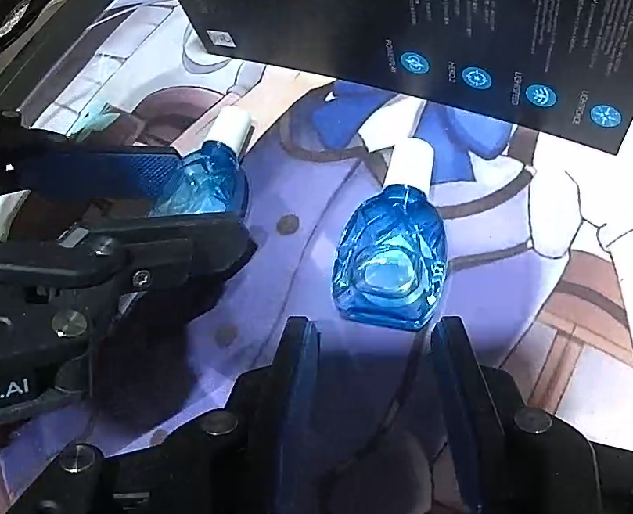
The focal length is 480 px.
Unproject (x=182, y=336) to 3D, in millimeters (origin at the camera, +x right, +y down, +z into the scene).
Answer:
(-43, 26, 150)

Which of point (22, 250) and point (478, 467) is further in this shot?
point (22, 250)

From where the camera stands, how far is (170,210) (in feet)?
0.50

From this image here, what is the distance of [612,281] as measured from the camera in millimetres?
121

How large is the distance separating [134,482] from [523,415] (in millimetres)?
68

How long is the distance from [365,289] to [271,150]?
0.07 meters

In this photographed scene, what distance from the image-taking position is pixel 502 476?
6.8 cm

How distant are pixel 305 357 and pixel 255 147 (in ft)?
0.30

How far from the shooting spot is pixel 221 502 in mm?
68

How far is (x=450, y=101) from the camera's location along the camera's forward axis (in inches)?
6.04

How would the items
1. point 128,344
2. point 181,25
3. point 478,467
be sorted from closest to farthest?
1. point 478,467
2. point 128,344
3. point 181,25

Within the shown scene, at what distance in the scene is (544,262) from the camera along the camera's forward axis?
0.13 metres

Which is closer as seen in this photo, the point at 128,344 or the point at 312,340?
the point at 312,340

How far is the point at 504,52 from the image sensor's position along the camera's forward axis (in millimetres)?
120

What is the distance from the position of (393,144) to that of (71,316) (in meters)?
0.11

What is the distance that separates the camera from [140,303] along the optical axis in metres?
0.16

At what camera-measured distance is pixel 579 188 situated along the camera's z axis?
13.4cm

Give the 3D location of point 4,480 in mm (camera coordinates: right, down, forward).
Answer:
(-127, 91, 146)

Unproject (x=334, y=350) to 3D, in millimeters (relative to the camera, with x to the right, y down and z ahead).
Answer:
(5, 27, 136)

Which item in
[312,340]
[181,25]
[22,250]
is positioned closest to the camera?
[22,250]

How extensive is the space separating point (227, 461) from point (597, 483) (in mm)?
59

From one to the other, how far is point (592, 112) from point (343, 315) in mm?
96

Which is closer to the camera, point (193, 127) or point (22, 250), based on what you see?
point (22, 250)
